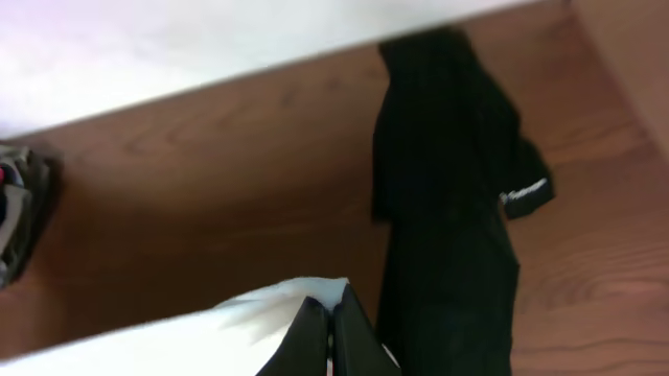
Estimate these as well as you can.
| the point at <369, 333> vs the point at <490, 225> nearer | The point at <369, 333> |
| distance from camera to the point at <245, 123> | 25.4 inches |
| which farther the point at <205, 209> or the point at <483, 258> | The point at <205, 209> |
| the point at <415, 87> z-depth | 23.7 inches |
